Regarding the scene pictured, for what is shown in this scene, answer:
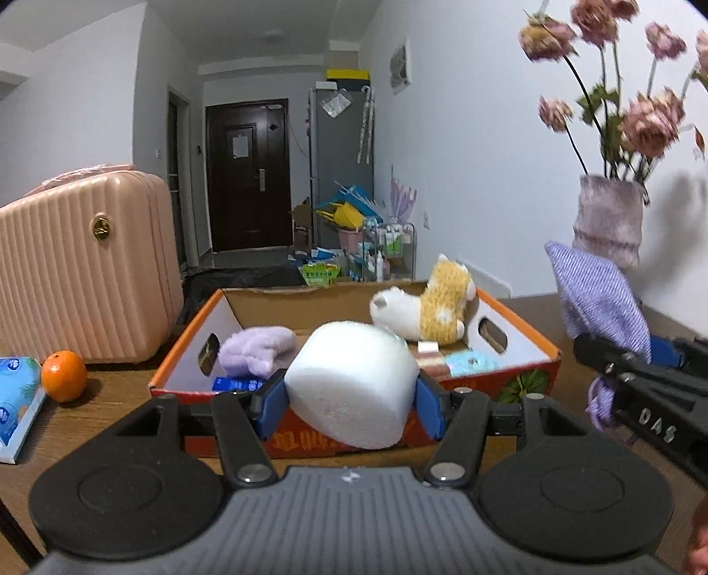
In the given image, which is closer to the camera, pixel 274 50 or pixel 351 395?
pixel 351 395

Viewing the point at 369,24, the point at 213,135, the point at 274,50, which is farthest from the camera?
the point at 213,135

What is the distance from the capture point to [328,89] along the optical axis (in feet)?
8.11

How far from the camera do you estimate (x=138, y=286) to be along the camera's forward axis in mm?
309

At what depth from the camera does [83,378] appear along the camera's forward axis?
27.5 centimetres

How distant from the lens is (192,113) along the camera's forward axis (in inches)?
130.04

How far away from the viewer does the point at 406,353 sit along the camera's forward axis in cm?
13.5

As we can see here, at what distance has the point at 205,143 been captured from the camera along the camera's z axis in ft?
12.73

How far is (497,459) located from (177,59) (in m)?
4.02

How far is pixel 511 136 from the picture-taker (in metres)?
0.94

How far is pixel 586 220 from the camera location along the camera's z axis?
435 millimetres

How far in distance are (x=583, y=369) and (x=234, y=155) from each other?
461.7cm

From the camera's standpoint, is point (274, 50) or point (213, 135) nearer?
point (274, 50)

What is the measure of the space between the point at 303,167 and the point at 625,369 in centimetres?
459.9

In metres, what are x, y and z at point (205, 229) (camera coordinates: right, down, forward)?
(-2.011, -0.897, 4.150)

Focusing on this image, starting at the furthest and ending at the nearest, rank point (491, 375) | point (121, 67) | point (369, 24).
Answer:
point (369, 24) > point (121, 67) > point (491, 375)

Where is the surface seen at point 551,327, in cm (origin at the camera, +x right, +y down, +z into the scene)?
(30.5, 4.8, 44.0)

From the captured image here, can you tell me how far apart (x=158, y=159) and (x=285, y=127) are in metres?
2.05

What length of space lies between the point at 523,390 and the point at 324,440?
0.16 meters

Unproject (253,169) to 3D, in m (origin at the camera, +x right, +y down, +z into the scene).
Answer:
(-1.346, -1.718, 4.155)

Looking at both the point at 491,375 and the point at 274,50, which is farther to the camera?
the point at 274,50

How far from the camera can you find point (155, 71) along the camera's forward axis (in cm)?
206.5

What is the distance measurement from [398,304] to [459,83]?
1.30 m
